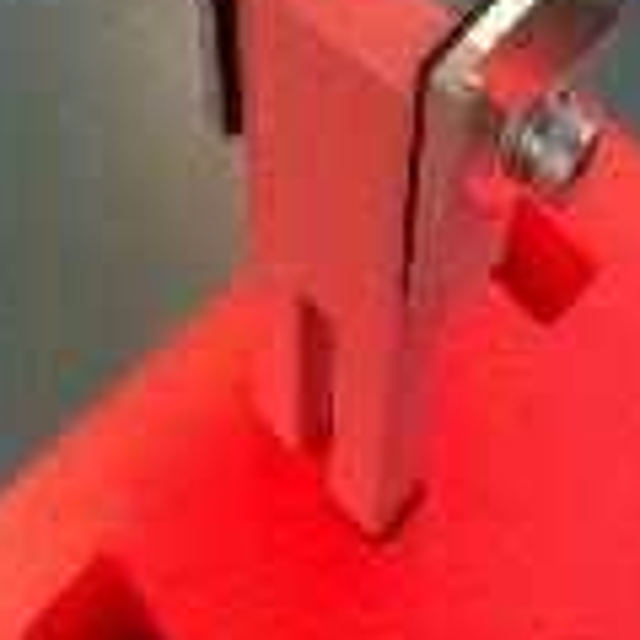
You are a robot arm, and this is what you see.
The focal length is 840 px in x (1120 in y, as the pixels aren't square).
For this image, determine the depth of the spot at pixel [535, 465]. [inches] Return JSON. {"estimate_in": 8.0}
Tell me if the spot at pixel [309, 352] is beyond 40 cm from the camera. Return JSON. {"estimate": false}
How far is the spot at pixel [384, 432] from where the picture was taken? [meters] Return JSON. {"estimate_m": 0.165}
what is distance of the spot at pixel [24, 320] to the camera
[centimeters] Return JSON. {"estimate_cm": 28.0}
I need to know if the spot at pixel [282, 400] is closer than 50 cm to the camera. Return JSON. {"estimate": true}
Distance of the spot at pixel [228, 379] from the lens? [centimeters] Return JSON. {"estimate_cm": 21.4}
